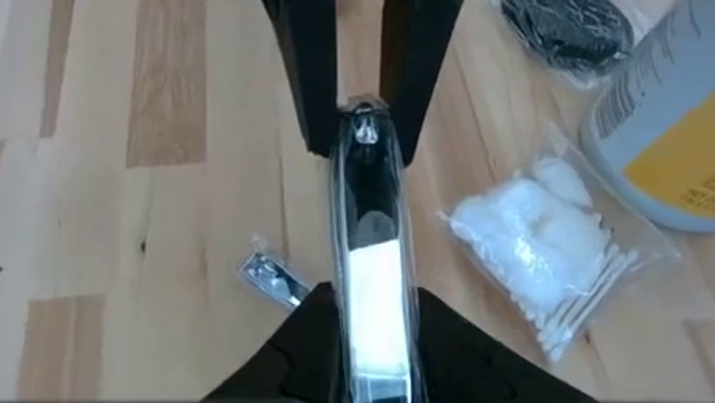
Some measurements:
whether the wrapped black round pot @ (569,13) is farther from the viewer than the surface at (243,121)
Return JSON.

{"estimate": true}

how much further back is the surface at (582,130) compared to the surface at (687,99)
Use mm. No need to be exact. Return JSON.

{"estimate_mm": 79}

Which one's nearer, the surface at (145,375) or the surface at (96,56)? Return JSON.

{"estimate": "surface at (145,375)"}

